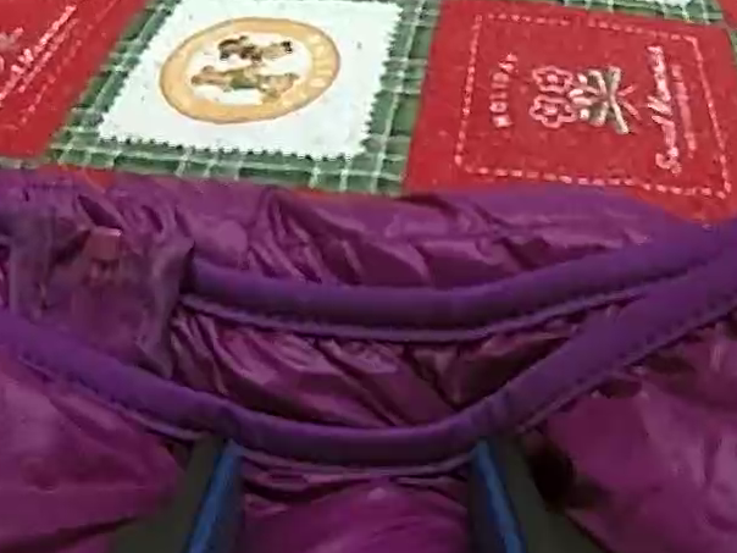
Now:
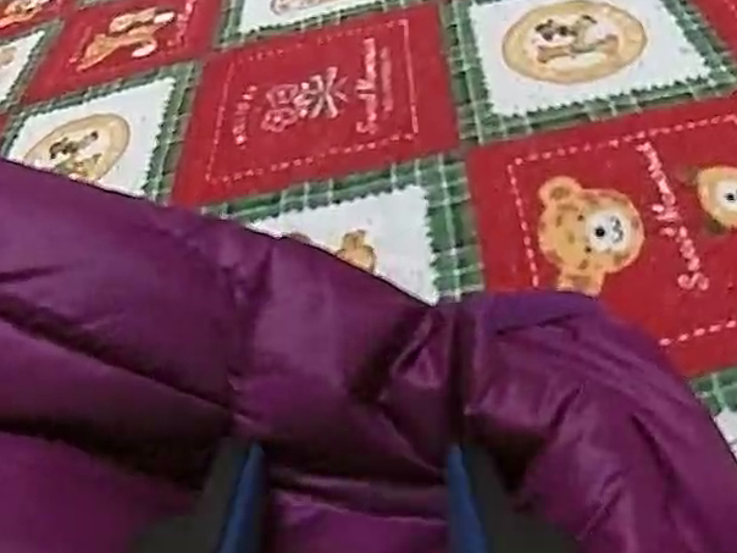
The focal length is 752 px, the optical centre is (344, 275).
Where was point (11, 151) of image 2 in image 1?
[161, 31]
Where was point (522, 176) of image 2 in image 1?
out of view
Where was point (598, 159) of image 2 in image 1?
out of view
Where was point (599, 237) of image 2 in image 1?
out of view
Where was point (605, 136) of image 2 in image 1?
out of view
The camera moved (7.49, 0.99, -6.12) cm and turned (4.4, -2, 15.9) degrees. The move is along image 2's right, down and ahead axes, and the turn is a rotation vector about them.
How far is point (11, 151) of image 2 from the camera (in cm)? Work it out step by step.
Match in image 1: (161, 31)
Lens distortion: too large to triangulate
Estimated depth ~ 29.5 cm
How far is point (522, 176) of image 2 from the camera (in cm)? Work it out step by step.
Match in image 1: out of view, so can't triangulate
Estimated depth ~ 20.8 cm
